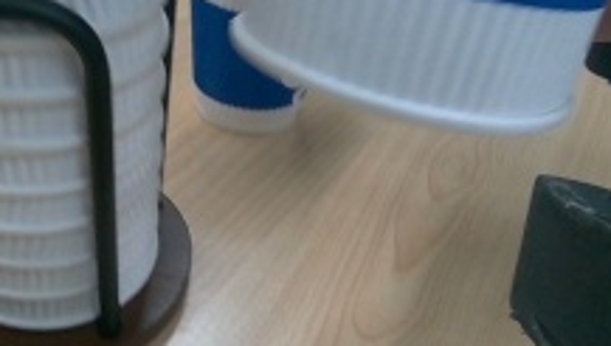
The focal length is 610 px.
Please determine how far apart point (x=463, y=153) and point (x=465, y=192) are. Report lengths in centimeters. Approx. 3.6 centimetres
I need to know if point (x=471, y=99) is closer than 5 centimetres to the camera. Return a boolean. False
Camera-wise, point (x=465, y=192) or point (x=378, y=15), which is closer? Point (x=378, y=15)
